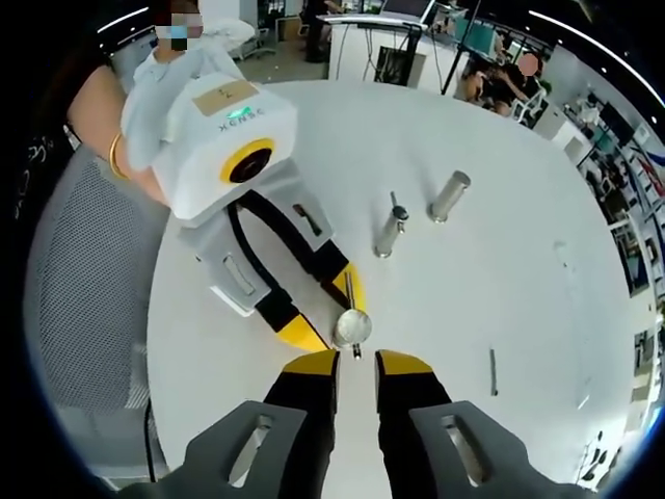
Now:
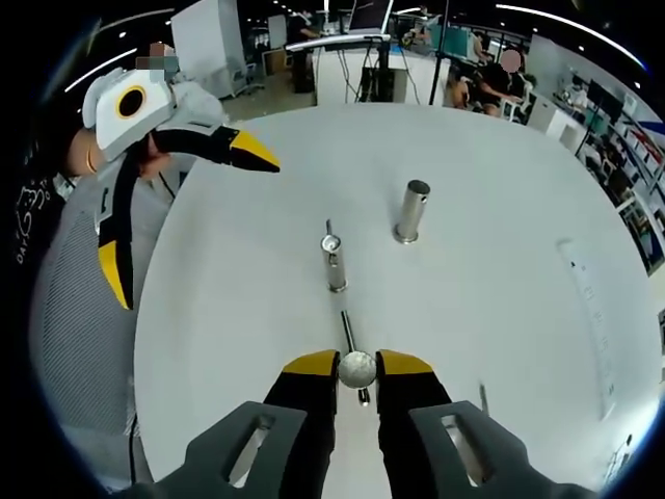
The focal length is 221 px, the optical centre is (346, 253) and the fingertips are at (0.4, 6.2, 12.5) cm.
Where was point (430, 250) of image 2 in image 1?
[457, 232]
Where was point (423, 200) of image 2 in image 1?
[464, 189]
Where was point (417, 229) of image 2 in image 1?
[448, 212]
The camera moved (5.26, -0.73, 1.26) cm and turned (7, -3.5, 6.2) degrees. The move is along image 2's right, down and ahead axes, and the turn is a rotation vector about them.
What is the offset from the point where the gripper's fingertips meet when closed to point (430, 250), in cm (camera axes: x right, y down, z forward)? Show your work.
Same point in image 1: (457, 232)
Lens distortion: too large to triangulate
Estimated depth ≈ 20.9 cm
Right of the camera ≈ 8.4 cm
Down from the camera ≈ -0.4 cm
From the fingertips = (right, down, depth) - fingertips = (8.4, -0.4, 20.9) - (0.4, 6.2, 12.5) = (8.0, -6.6, 8.4) cm
If I closed now, would that point be between the fingertips? no
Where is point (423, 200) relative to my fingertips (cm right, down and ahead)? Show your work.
Same point in image 1: (464, 189)
Lens distortion: too large to triangulate
Estimated depth ≈ 16.9 cm
Right of the camera ≈ 6.3 cm
Down from the camera ≈ -4.4 cm
From the fingertips = (right, down, depth) - fingertips = (6.3, -4.4, 16.9) - (0.4, 6.2, 12.5) = (5.9, -10.6, 4.4) cm
If I closed now, would that point be between the fingertips? no
